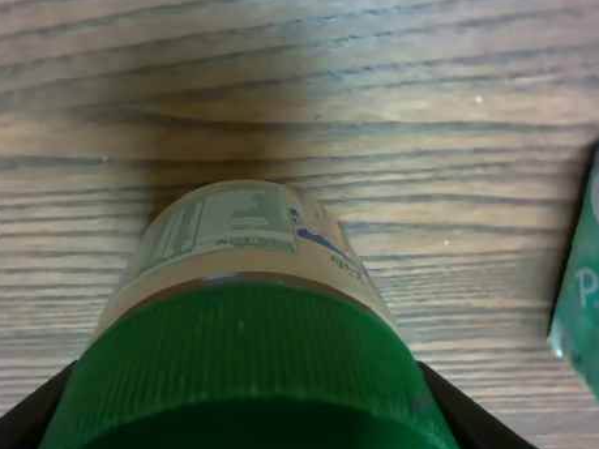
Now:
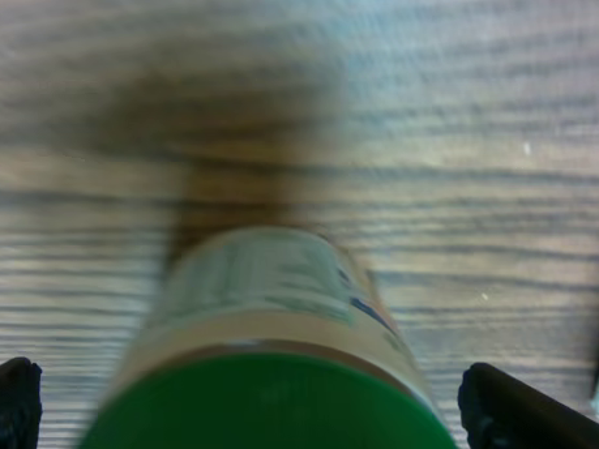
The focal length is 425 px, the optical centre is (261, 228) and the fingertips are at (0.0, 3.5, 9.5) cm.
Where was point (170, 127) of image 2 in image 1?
[140, 89]
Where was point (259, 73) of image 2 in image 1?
[226, 37]
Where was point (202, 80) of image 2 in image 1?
[170, 43]
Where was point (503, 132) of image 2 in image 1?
[455, 84]
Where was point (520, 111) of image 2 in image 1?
[470, 64]
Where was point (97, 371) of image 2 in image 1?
[85, 327]
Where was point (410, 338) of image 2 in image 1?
[378, 285]
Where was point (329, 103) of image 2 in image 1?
[290, 62]
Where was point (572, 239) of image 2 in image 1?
[524, 185]
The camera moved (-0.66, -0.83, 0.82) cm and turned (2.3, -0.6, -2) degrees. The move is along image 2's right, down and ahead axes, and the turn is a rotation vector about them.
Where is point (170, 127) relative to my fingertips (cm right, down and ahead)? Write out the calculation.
Match in image 1: (140, 89)
Lens distortion: small
With the camera's turn undone = (140, 89) rotated by (-2.3, 0.6, 2) degrees = (151, 104)
Shift in y = 104 − 127 = -23 px
Pixels from centre = 104 − 228 = -124 px
Depth = (focal length × move down − pixels from centre × move ahead) ÷ shift = (425 × (-0.83) − (-124) × 0.82) ÷ (-23) = (-352.75 − (-101.68)) ÷ (-23) = -251.07 ÷ (-23) = 10.9 cm
Right of the camera = (x − centre x) × depth ÷ focal length = (170 − 261) × 10.9 ÷ 425 = -2.3 cm
Down from the camera = (y − centre y) × depth ÷ focal length = (127 − 228) × 10.9 ÷ 425 = -2.6 cm
From the fingertips = (right, down, depth) − fingertips = (-2.3, -2.6, 10.9) − (0.0, 3.5, 9.5) = (-2.3, -6.1, 1.4) cm
Would closing now pinch that exact spot? no
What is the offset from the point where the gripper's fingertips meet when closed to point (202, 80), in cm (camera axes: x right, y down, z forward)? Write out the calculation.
Match in image 1: (170, 43)
Lens distortion: small
With the camera's turn undone = (170, 43) rotated by (-2.3, 0.6, 2) degrees = (182, 60)
Shift in x = 182 − 202 = -20 px
Pixels from centre = 182 − 261 = -79 px
Depth = (focal length × move right − pixels from centre × move ahead) ÷ shift = (425 × (-0.66) − (-79) × 0.82) ÷ (-20) = (-280.5 − (-64.78)) ÷ (-20) = -215.72 ÷ (-20) = 10.8 cm
Right of the camera = (x − centre x) × depth ÷ focal length = (202 − 261) × 10.8 ÷ 425 = -1.5 cm
Down from the camera = (y − centre y) × depth ÷ focal length = (80 − 228) × 10.8 ÷ 425 = -3.8 cm
From the fingertips = (right, down, depth) − fingertips = (-1.5, -3.8, 10.8) − (0.0, 3.5, 9.5) = (-1.5, -7.3, 1.3) cm
Would closing now pinch that exact spot? no
